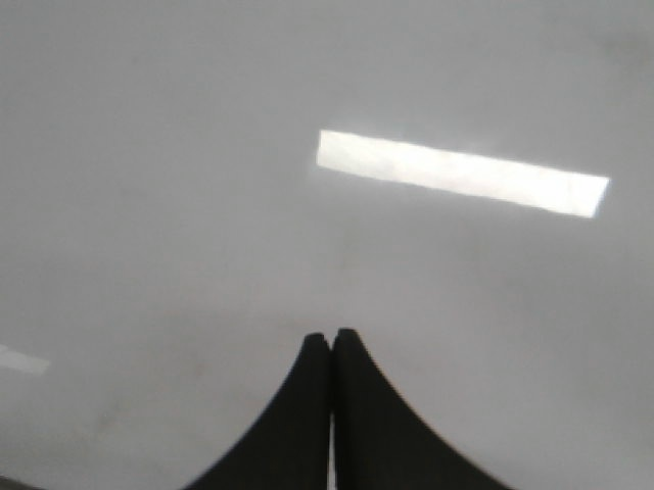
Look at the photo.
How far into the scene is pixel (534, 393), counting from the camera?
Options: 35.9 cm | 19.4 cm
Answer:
19.4 cm
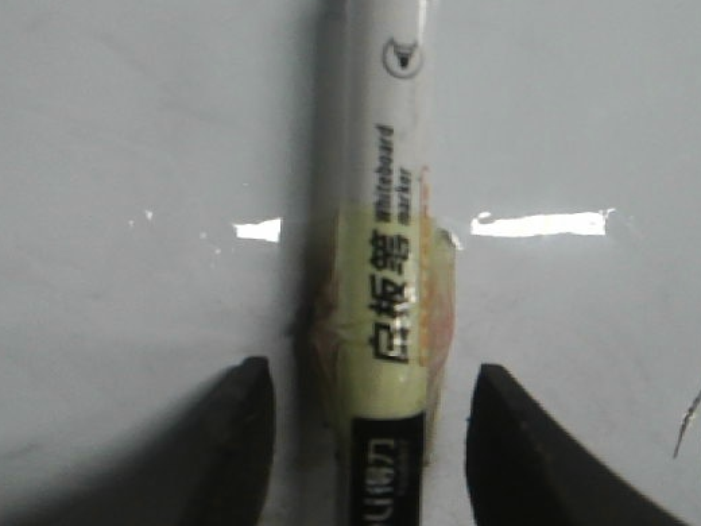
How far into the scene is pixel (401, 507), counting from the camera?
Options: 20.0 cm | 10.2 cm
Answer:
10.2 cm
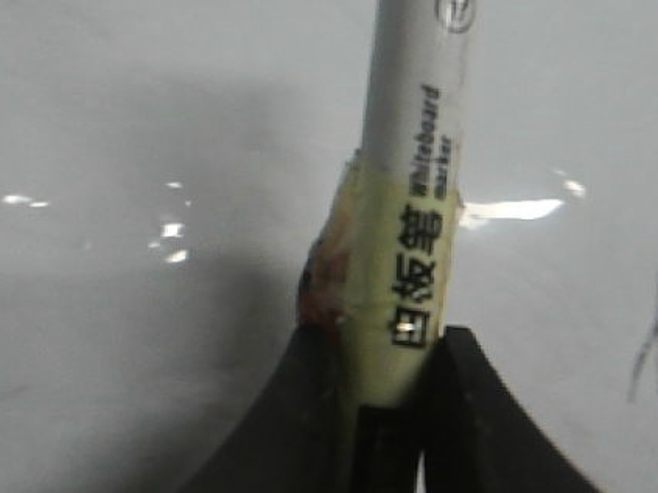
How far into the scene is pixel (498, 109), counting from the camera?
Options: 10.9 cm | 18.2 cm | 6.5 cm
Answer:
18.2 cm
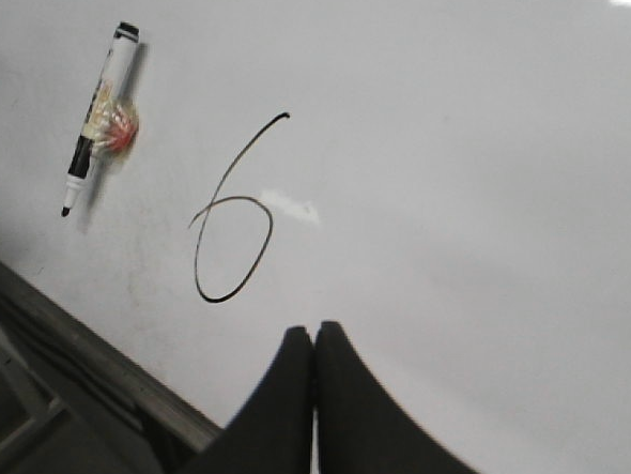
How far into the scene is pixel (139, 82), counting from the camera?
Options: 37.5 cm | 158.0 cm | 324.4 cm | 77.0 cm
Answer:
37.5 cm
